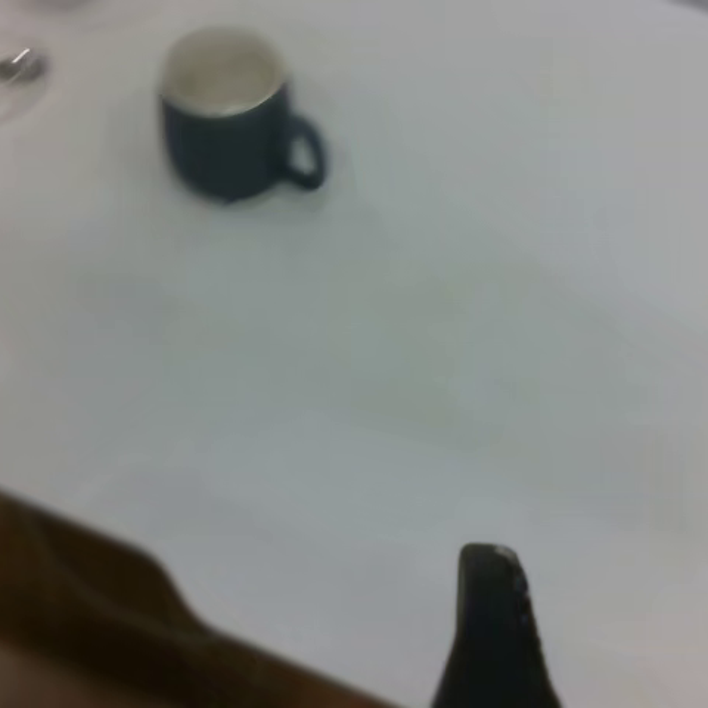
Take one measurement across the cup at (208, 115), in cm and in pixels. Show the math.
True size ≈ 8.6 cm
Edge pixels: (163, 122), (290, 104)
Apparent size = √((290 - 163)² + (122 - 104)²) = 128 px
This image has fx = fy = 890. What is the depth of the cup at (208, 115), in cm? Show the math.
Distance = focal length · true size / apparent size = 890 · 8.6 / 128 = 59.8 cm
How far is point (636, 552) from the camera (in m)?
0.534
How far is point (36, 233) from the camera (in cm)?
63.1
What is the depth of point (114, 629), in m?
1.279
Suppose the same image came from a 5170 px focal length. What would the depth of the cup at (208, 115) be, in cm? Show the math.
Distance = focal length · true size / apparent size = 5170 · 8.6 / 128 = 347.4 cm
